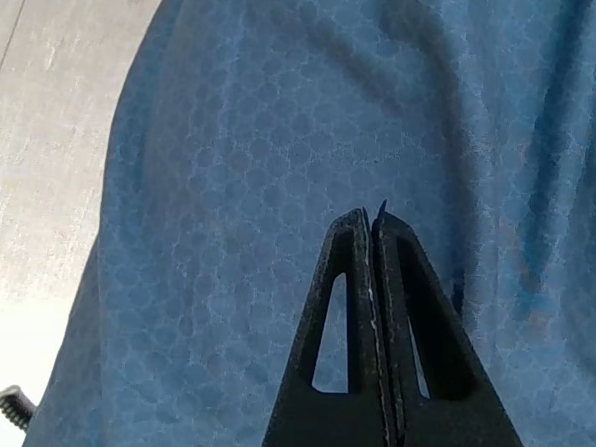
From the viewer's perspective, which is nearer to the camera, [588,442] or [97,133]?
[588,442]

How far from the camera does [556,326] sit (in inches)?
5.91

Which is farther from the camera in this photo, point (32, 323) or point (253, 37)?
point (32, 323)

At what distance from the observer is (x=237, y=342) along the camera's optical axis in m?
0.16

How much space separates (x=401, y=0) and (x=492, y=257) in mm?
71

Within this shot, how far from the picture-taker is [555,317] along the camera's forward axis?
0.15 metres

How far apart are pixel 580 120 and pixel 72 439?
6.72 inches

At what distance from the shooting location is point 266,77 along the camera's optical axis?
15.0 centimetres

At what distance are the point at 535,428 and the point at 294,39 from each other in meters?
0.13

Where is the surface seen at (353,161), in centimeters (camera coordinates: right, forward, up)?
(1.5, 14.7, 1.7)

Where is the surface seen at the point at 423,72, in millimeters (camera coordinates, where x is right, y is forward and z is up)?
(34, 144, 40)

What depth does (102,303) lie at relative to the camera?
0.517 ft

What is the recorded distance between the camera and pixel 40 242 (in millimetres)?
756

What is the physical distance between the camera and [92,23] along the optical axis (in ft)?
2.60

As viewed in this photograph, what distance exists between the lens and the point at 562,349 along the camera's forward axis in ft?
0.50

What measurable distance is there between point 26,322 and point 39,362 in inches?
2.25

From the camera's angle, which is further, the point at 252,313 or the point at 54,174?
the point at 54,174

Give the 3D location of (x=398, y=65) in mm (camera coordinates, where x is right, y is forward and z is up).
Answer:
(27, 145, 42)

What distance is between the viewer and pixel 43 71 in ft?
2.56

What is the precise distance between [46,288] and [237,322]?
2.235 feet

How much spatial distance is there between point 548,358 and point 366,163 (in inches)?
3.04
